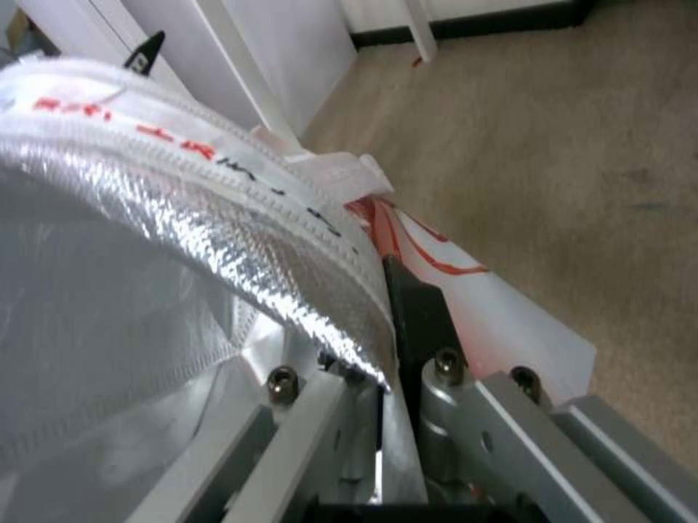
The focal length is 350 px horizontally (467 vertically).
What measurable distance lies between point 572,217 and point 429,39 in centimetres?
71.6

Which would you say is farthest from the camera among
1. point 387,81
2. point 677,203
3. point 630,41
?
point 387,81

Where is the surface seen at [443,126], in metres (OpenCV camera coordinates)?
(0.257, -0.286, 0.968)

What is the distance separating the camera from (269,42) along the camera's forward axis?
1.300 m

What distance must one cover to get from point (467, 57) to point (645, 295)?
0.741m

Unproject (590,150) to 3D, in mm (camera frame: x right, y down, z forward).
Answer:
(470, -168, 682)

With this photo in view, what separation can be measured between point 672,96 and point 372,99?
83.2cm

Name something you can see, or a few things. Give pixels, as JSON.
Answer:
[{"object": "foil-backed strap", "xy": [218, 181]}]

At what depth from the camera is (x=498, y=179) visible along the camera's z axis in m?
0.776

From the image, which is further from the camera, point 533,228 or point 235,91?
point 235,91

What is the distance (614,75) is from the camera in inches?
28.66

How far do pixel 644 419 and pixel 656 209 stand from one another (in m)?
0.272

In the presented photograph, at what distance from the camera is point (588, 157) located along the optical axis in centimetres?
67.5

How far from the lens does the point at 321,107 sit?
148.5 cm

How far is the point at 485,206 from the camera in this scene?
29.91 inches

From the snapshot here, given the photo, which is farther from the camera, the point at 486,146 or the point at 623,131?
the point at 486,146

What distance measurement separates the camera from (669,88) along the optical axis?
0.648 metres

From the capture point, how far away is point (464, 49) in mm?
1076
